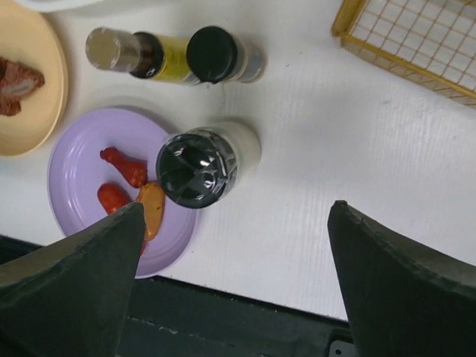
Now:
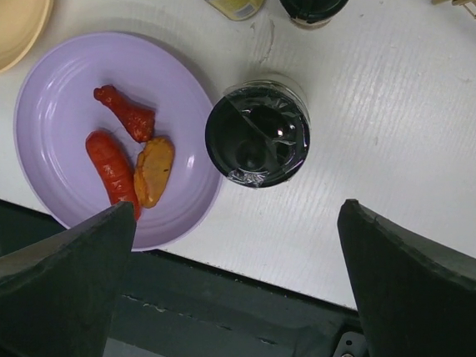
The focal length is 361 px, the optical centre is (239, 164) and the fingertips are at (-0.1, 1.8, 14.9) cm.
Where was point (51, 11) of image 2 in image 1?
[66, 98]
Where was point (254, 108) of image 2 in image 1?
[183, 149]
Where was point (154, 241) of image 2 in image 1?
[156, 268]
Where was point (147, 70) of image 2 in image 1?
[136, 132]
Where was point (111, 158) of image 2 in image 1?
[116, 202]
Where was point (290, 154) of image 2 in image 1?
[214, 180]
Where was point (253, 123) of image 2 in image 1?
[184, 161]
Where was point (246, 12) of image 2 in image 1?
[192, 79]
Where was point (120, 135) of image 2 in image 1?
[123, 184]
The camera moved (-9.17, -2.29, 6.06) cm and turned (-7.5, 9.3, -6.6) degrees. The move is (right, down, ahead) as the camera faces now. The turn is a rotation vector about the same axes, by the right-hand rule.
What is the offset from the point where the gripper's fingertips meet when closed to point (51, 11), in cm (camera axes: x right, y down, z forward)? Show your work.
Same point in image 1: (66, 98)
Lens distortion: small
Corrected for the turn = (66, 98) rotated by (7.5, -9.3, 6.6) degrees = (-8, 12)
Shift in x = -8 - 51 = -59 px
Pixels from centre = -8 - 239 = -247 px
Depth = (focal length · move right - pixels from centre · move ahead) / shift = (361 · (-9.17) - (-247) · 6.06) / (-59) = (-3310.37 - (-1496.82)) / (-59) = -1813.55 / (-59) = 30.7 cm
Right of the camera ≈ -16.2 cm
Down from the camera ≈ -13.2 cm
Offset = (right, down, depth) - fingertips = (-16.2, -13.2, 30.7) - (-0.1, 1.8, 14.9) = (-16.1, -15.0, 15.8) cm
Between the fingers? no
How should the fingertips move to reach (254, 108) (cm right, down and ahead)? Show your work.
Same point in image 1: (183, 149)
Lens distortion: small
Corrected for the turn = (183, 149) rotated by (7.5, -9.3, 6.6) degrees = (125, 89)
Shift in x = 125 - 254 = -129 px
Pixels from centre = 125 - 239 = -114 px
Depth = (focal length · move right - pixels from centre · move ahead) / shift = (361 · (-9.17) - (-114) · 6.06) / (-129) = (-3310.37 - (-690.84)) / (-129) = -2619.53 / (-129) = 20.3 cm
Right of the camera = (x - centre x) · depth / focal length = (254 - 239) · 20.3 / 361 = 0.8 cm
Down from the camera = (y - centre y) · depth / focal length = (108 - 164) · 20.3 / 361 = -3.1 cm
Offset = (right, down, depth) - fingertips = (0.8, -3.1, 20.3) - (-0.1, 1.8, 14.9) = (0.9, -4.9, 5.4) cm
Between the fingers? no
